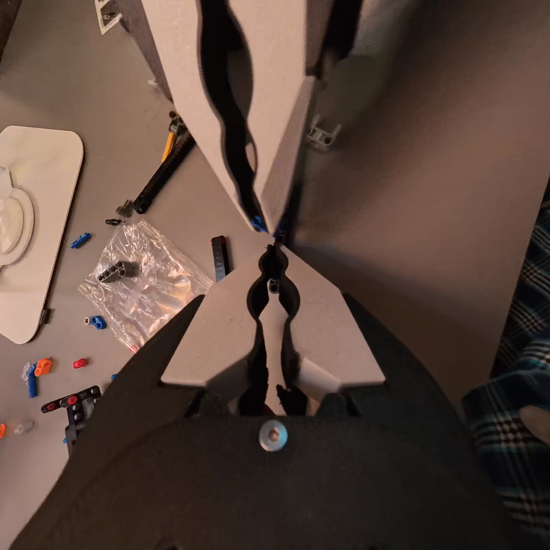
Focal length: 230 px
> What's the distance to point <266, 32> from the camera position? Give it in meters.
Approx. 0.071 meters
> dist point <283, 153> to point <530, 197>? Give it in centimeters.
Approx. 12.8 centimeters
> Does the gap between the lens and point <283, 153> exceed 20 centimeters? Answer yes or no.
No
